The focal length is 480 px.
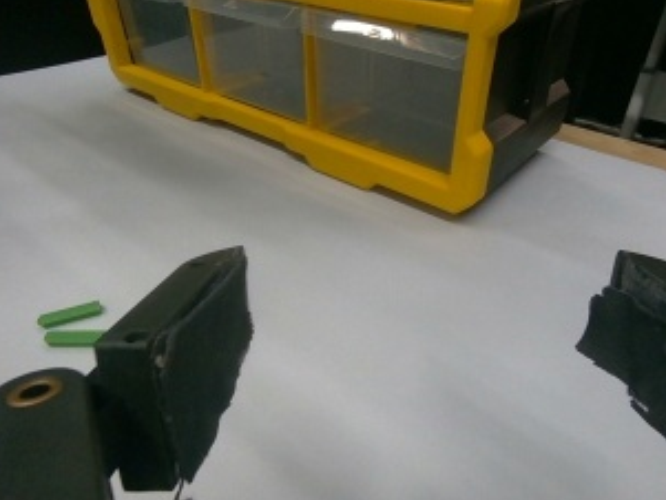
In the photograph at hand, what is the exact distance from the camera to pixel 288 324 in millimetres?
228

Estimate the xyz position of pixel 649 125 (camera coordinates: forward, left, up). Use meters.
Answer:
(1.465, -1.027, 0.407)

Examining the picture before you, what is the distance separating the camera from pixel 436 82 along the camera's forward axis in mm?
263

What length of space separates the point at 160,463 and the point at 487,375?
15.8cm

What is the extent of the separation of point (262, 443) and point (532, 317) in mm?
136

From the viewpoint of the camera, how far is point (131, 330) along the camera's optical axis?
0.07m

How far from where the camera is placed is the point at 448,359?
0.677ft

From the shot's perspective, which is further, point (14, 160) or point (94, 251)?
point (14, 160)

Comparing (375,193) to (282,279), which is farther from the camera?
(375,193)

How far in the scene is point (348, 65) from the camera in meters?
0.30

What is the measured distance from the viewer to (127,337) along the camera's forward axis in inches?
2.71

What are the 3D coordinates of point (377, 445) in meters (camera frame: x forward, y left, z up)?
(0.175, -0.017, -0.072)

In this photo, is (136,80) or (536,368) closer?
(536,368)

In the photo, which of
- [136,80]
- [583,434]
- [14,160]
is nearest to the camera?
[583,434]

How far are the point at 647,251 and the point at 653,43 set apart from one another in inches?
55.39

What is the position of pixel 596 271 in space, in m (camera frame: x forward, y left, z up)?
(0.251, -0.145, -0.012)

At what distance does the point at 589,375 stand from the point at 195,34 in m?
0.36

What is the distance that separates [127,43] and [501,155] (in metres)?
0.37

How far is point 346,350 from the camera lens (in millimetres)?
213

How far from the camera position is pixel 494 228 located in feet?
0.94

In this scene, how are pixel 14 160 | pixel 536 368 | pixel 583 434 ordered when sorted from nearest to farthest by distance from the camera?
pixel 583 434 → pixel 536 368 → pixel 14 160

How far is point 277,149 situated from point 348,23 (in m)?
0.12

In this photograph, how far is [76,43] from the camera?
0.61 meters
